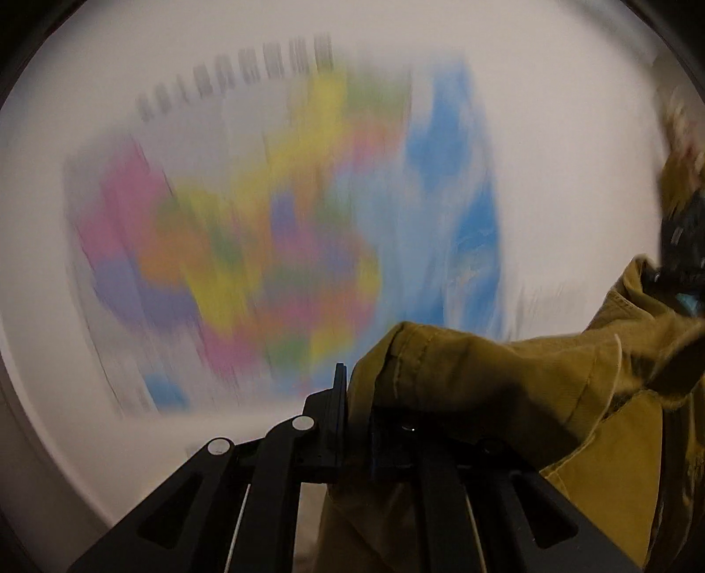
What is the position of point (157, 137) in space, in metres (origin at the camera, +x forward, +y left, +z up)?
(0.361, 0.388, 0.319)

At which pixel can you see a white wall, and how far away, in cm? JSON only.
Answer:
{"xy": [551, 132], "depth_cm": 40.8}

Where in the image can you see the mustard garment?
(507, 388)

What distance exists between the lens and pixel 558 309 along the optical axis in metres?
0.501

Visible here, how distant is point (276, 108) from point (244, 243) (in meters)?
0.248

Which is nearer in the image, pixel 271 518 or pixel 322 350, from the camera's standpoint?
pixel 271 518

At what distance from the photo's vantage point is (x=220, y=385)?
0.461 m

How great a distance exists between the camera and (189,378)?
1.490 ft

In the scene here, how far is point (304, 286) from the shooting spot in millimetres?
441

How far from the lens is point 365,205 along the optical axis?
42.3cm

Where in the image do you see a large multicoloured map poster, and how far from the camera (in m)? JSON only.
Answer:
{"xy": [282, 229], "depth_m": 0.421}

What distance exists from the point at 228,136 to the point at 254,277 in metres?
0.259

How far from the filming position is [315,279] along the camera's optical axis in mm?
441

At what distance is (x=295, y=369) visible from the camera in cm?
46.7

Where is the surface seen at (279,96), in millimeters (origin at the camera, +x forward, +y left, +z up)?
(372, 133, 358)

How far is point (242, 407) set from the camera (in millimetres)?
473

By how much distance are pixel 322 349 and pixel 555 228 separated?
55.1cm

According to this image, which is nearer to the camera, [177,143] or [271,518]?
[271,518]

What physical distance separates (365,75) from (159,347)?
65.5 cm
